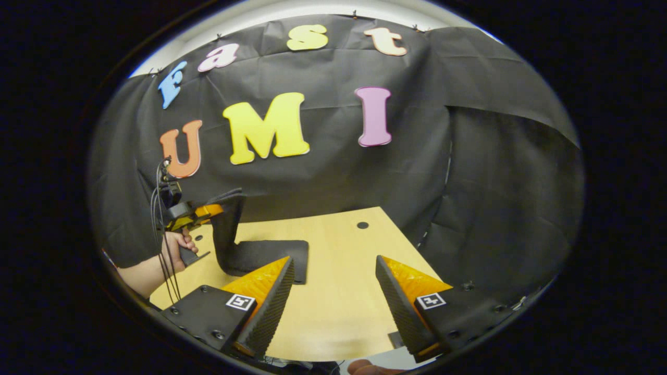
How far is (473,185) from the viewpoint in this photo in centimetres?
66.7

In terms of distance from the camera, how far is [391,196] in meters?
0.88

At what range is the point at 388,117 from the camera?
66.2 cm

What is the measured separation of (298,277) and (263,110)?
74.1cm

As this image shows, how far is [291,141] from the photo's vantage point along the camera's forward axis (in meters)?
0.65

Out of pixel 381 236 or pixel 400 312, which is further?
pixel 381 236

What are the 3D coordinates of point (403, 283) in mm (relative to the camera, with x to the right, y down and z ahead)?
(48, 73, 94)

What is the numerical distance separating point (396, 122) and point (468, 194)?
23.30 inches

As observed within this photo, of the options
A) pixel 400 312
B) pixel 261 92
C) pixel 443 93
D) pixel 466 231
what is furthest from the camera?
pixel 466 231

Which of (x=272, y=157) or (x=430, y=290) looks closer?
(x=430, y=290)

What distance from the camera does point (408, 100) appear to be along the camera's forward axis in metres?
0.63

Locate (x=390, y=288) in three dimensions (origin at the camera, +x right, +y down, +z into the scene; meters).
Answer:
(0.040, 0.081, 0.100)

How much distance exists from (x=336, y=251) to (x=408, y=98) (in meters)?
0.84

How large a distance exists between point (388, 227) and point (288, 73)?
918mm

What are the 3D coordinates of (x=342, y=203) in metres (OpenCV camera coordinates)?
(0.033, 0.063, 0.857)

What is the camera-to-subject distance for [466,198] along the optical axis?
28.31 inches

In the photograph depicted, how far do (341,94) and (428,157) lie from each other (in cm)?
55.6

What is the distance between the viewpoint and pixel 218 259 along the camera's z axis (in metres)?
0.43

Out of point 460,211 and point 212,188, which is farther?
point 460,211

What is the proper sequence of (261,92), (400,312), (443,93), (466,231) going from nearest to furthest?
(400,312), (261,92), (443,93), (466,231)

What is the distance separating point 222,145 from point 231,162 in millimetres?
104

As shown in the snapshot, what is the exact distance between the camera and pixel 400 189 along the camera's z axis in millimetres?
854

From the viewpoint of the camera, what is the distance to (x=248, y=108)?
1.851 feet
